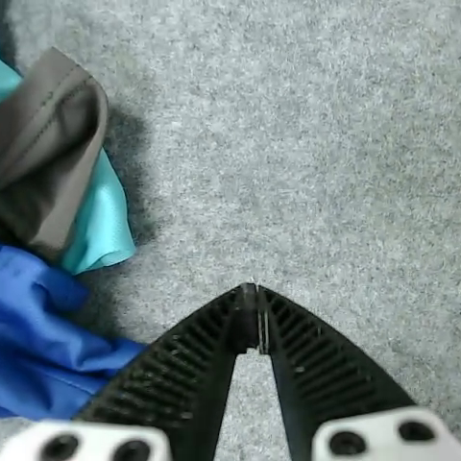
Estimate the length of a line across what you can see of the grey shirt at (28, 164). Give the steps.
True size ≈ 8.1 cm
Endpoints: (3, 239), (67, 56)
Apparent size = √((67 − 3)² + (239 − 56)²) = 194 px
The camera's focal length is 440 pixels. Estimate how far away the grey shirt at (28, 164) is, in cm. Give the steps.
Depth = focal length × true size / apparent size = 440 × 8.1 / 194 = 18.4 cm
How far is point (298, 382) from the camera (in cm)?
9.2
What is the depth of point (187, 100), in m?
0.211
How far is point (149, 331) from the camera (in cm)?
21.6
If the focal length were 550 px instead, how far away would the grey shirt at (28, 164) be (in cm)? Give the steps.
Depth = focal length × true size / apparent size = 550 × 8.1 / 194 = 23.0 cm
